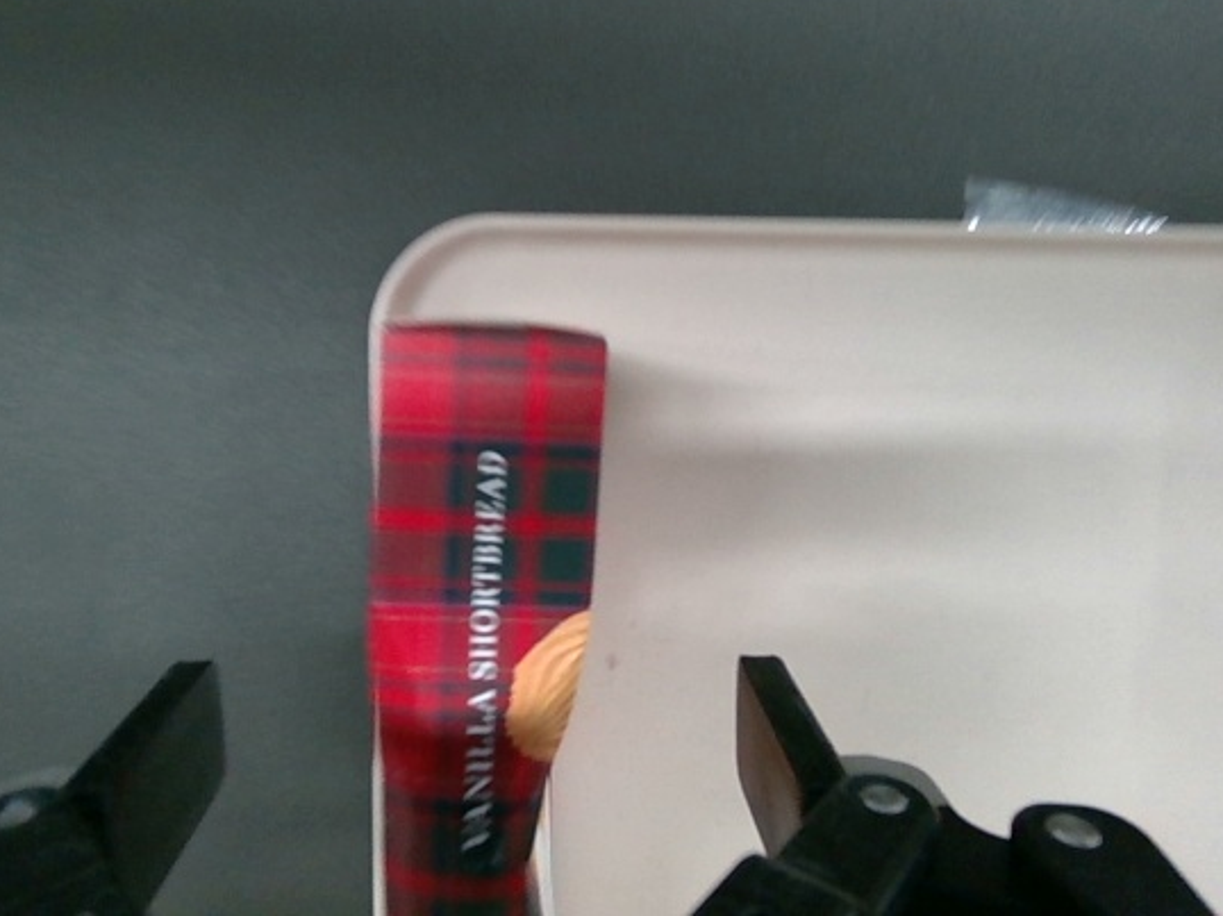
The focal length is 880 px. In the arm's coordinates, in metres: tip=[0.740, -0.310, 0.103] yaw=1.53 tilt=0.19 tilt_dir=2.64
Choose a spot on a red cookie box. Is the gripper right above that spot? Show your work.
Red cookie box: pixel (487, 576)
Going straight down, the gripper lands at: (472, 664)
Offset right in the picture ≈ 0.003 m
Offset up in the picture ≈ 0.018 m
Picture right, in the arm's axes = (cos(yaw), sin(yaw)) = (cos(1.53), sin(1.53)) = (0.041, 0.999)
Picture up, in the arm's axes = (-sin(yaw), cos(yaw)) = (-0.999, 0.041)
Move = offset right × picture right + offset up × picture up = 0.003 × (0.041, 0.999) + 0.018 × (-0.999, 0.041) = (-0.018, 0.004) m
Goal = tip + move = (0.740, -0.310) + (-0.018, 0.004) = (0.722, -0.306) m
Length of the move = √((-0.018)² + 0.004²) = 0.018 m
Lined up (within 0.02 m)? 0.018 < 0.02, so yes
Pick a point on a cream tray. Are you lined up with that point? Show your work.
Cream tray: pixel (896, 505)
Going straight down, the gripper lands at: (472, 664)
Offset right in the picture ≈ 0.133 m
Offset up in the picture ≈ 0.013 m
Picture right, in the arm's axes = (cos(yaw), sin(yaw)) = (cos(1.53), sin(1.53)) = (0.041, 0.999)
Picture up, in the arm's axes = (-sin(yaw), cos(yaw)) = (-0.999, 0.041)
Move = offset right × picture right + offset up × picture up = 0.133 × (0.041, 0.999) + 0.013 × (-0.999, 0.041) = (-0.008, 0.133) m
Goal = tip + move = (0.740, -0.310) + (-0.008, 0.133) = (0.732, -0.177) m
Length of the move = √((-0.008)² + 0.133²) = 0.133 m
Lined up (within 0.02 m)? 0.133 ≥ 0.02, so no
